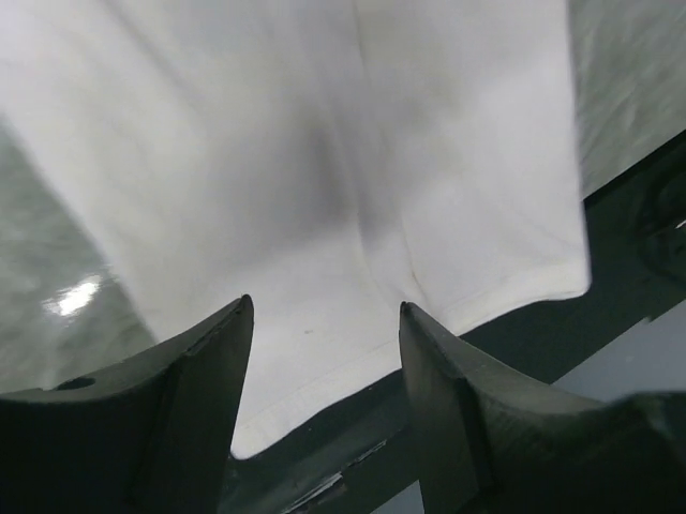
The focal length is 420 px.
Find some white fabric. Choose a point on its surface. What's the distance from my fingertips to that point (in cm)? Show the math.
Where the fingertips would meet: pixel (324, 309), depth: about 14.9 cm
White fabric: pixel (334, 160), depth: about 18.8 cm
Forward = object depth - fingertip depth = 18.8 - 14.9 = 3.9 cm
Right of the fingertips: about 0.3 cm
Down from the fingertips: about -6.2 cm
Distance = sqrt(forward^2 + right^2 + down^2) = sqrt(3.9^2 + 0.3^2 + (-6.2)^2) = 7.3 cm
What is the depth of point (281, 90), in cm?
17.0
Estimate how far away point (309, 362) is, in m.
0.23
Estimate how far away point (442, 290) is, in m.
0.24
